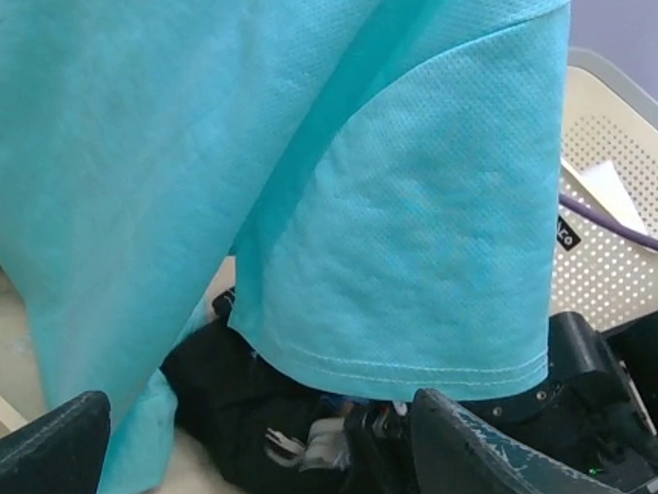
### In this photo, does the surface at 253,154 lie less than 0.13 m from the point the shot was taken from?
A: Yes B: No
B

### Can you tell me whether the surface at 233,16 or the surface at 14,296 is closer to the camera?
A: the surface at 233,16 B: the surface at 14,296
A

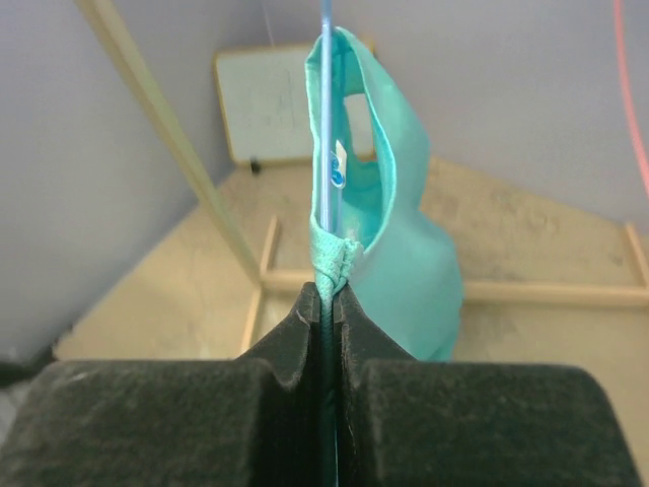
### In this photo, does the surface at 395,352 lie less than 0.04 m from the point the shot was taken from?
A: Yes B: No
B

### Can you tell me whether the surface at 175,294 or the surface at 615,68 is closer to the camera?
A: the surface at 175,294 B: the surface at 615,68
B

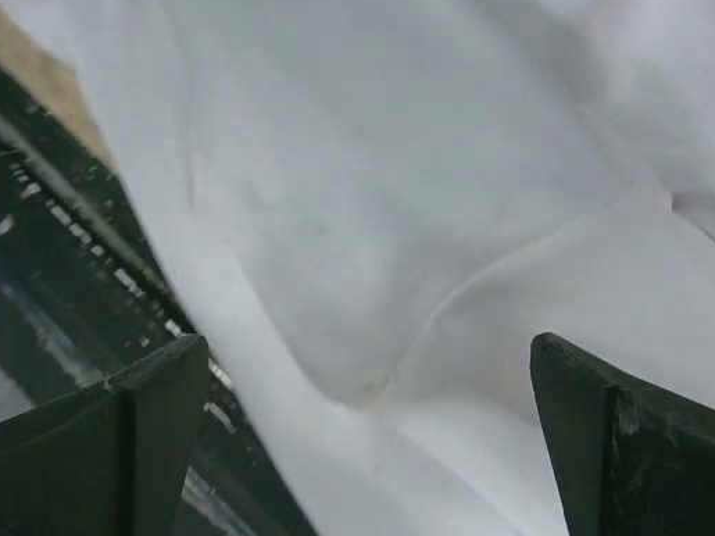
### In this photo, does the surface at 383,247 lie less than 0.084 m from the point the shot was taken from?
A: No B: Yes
A

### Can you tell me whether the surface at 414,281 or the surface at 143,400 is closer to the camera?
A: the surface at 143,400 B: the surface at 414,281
A

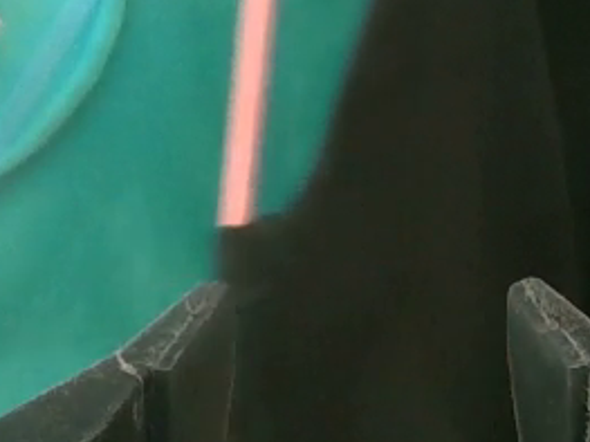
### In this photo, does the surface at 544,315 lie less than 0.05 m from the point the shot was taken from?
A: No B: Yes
A

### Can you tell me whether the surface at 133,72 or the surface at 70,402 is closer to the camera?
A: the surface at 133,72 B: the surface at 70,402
B

